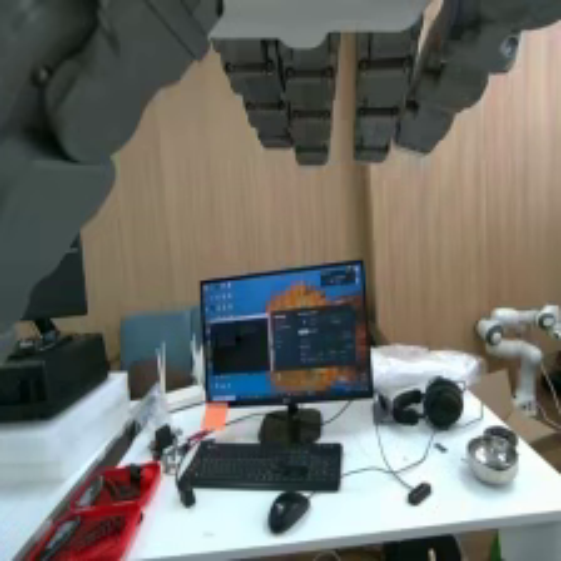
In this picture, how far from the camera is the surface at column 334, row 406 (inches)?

The depth is 48.1 inches.

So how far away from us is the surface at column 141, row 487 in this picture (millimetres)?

949 millimetres or so.

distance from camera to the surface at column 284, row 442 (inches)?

That's 41.1 inches.

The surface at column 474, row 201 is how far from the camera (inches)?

Around 99.4 inches.

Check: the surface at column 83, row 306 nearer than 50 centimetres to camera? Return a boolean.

false

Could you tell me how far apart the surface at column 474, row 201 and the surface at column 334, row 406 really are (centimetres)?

195.4 centimetres

